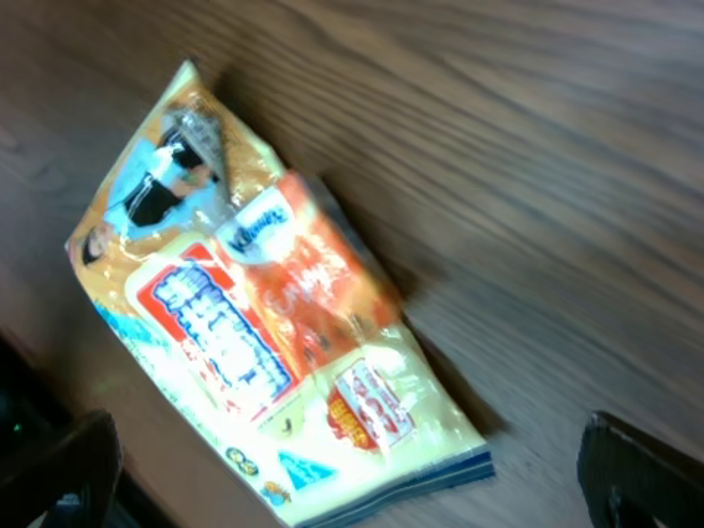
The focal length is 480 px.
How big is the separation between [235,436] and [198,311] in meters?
0.067

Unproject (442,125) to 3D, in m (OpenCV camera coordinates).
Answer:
(0.036, -0.056, 0.191)

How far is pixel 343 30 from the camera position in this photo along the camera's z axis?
0.672 feet

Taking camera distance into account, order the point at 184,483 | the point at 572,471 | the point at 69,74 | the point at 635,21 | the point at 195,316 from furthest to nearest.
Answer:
the point at 184,483
the point at 69,74
the point at 195,316
the point at 572,471
the point at 635,21

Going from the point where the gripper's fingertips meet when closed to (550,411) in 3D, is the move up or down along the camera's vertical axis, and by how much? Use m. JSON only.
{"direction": "down", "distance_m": 0.025}

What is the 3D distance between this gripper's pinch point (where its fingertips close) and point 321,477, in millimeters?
150

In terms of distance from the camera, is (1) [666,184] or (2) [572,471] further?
(2) [572,471]

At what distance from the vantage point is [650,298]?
0.166 metres

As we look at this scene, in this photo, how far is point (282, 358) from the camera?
0.217 metres

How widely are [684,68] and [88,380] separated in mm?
425

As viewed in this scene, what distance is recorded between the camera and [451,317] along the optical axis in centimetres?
20.6

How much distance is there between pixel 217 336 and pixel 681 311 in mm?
186

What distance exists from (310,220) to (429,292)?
61 mm

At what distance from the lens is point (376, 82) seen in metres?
0.202

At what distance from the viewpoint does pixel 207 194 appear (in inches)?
8.89

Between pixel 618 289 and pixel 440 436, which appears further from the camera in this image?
pixel 440 436

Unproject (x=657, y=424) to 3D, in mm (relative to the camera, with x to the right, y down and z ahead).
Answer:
(111, 58, 173)

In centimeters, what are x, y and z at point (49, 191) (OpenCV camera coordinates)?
(-23.0, -5.5, 35.5)

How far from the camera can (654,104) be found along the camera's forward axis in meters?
0.154

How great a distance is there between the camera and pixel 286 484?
23.7cm

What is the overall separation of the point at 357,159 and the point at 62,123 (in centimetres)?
24.1

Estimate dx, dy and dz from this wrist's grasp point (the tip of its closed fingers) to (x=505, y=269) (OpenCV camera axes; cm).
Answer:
(6.2, -3.2, 9.5)

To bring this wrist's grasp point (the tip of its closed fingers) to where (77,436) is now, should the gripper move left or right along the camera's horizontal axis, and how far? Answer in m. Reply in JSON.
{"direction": "left", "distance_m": 0.046}

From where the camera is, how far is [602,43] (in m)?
0.158

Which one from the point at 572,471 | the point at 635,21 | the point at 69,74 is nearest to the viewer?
the point at 635,21

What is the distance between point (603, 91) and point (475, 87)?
4.4 centimetres
